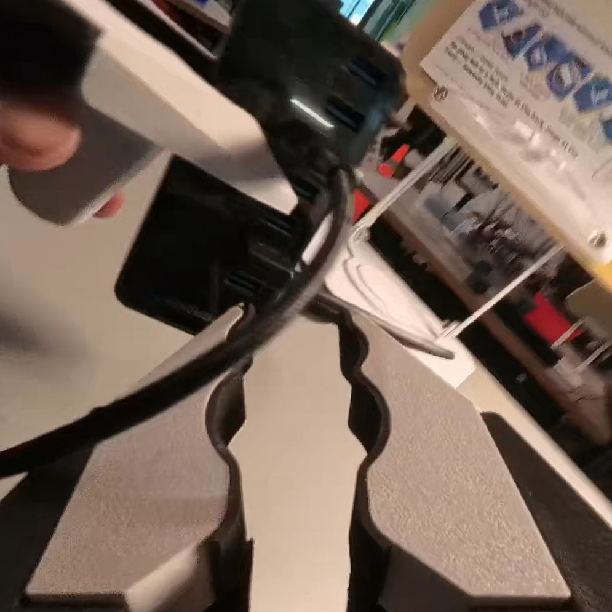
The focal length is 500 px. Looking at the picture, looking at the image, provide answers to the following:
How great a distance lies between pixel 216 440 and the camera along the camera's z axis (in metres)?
0.09

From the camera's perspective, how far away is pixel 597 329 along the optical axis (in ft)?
5.39

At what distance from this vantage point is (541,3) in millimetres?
454

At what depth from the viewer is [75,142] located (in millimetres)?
126

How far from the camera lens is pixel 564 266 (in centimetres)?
189.5

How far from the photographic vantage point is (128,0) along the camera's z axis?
0.16 m

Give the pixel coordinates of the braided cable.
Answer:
[121, 405]

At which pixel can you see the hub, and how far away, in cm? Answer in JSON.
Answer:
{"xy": [287, 66], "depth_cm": 14.4}
